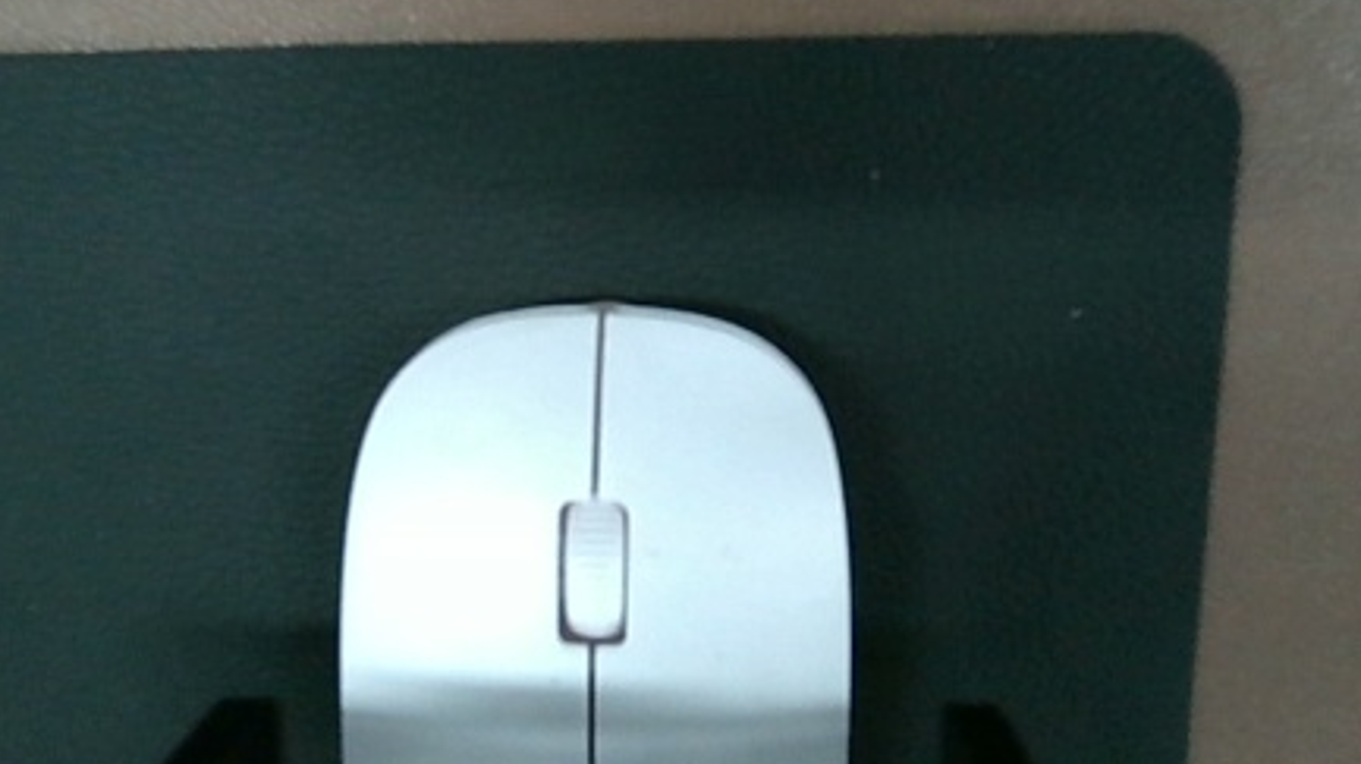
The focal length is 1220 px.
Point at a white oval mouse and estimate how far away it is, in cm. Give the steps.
Pixel: (595, 580)
Opposite edges: (341, 682), (850, 682)
Span in the image = 850 − 341 = 509 px
Actual span ≈ 5.9 cm
Distance from the camera = focal length × actual span / span in the image = 1220 × 5.9 / 509 = 14.1 cm
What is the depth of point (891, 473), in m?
0.154
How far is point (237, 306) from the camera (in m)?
0.150
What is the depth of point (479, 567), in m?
0.138
